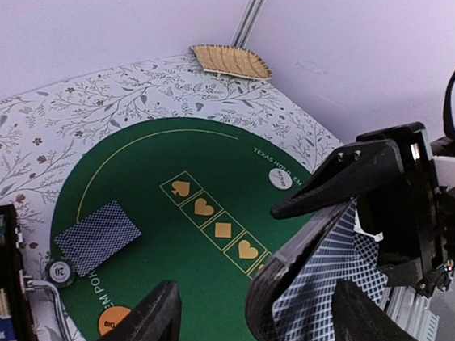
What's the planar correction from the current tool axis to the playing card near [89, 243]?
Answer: 20.7cm to the left and 13.4cm down
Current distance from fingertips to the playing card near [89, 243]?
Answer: approximately 28.8cm
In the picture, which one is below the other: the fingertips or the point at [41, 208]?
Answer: the fingertips
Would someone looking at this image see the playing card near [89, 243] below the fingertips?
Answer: no
